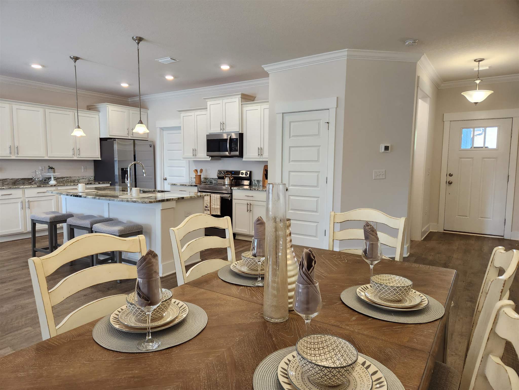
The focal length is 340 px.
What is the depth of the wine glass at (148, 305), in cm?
106.5
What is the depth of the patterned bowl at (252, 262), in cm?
172.0
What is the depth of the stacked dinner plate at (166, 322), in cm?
123.7
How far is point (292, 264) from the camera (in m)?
1.288
